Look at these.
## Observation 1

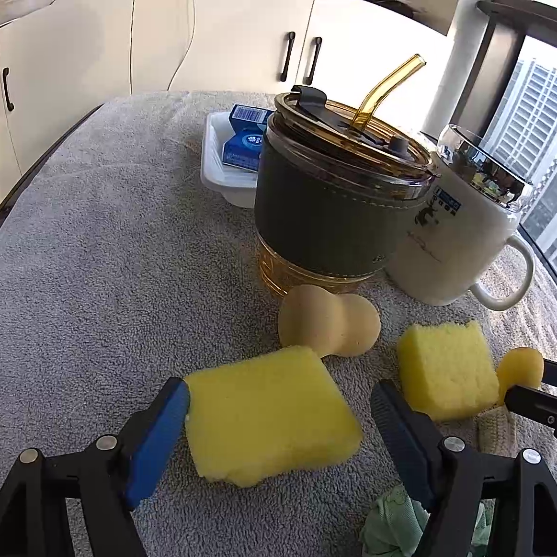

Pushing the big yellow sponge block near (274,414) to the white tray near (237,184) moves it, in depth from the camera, farther
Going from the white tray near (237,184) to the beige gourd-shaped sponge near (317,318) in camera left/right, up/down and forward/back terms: 4.8 centimetres to the right, 9.3 centimetres down and 5.8 centimetres back.
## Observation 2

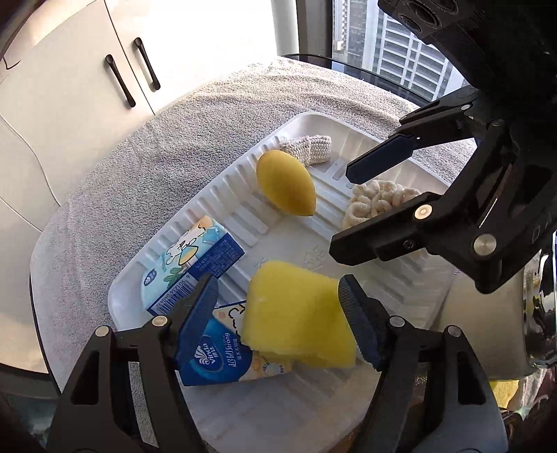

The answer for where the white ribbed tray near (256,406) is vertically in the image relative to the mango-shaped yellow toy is down.
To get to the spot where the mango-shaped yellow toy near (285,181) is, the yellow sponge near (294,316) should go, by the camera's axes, 0.3 centimetres to the left, 7.9 centimetres up and 5.3 centimetres forward.
